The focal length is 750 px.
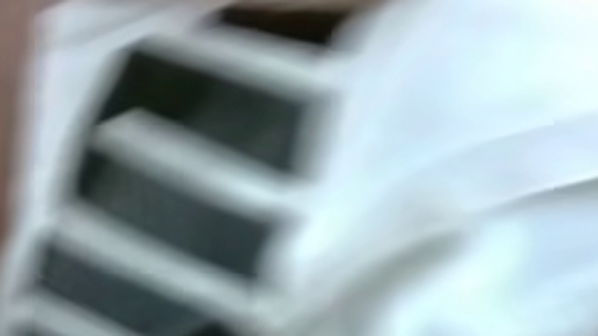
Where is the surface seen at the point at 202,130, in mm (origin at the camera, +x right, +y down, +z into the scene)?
(-29, -11, 232)

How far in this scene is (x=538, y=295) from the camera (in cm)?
17.7

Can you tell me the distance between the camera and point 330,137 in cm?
20.7

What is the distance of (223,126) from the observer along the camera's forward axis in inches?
9.00

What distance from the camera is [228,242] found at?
0.227 meters

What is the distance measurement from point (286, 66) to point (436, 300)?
82 millimetres

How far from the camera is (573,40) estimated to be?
171 millimetres

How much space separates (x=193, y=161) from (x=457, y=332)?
0.320 ft

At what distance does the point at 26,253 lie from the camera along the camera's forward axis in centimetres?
27.7

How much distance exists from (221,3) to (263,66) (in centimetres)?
2.9

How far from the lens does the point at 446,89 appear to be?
18.4 cm

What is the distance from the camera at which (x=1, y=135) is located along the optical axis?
0.950 feet

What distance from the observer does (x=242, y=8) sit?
236mm

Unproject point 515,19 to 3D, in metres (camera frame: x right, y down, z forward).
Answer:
(0.050, -0.034, 0.176)

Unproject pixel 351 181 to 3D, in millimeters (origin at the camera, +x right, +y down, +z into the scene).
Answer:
(14, 4, 200)

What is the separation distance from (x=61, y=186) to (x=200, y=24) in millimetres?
75

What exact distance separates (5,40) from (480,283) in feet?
0.650
